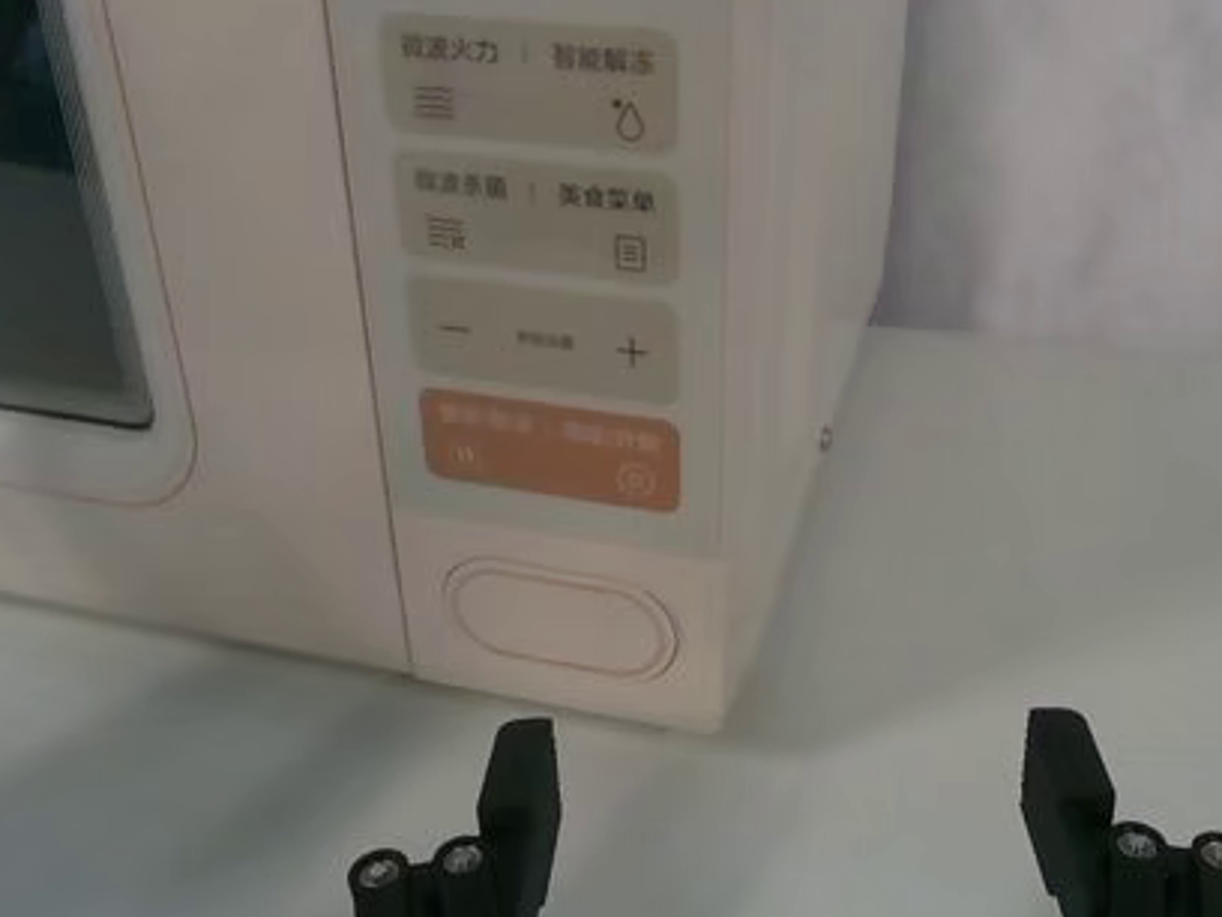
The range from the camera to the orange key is 25.3 cm.
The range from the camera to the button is 27.4 cm.
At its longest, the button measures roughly 5.6 cm.
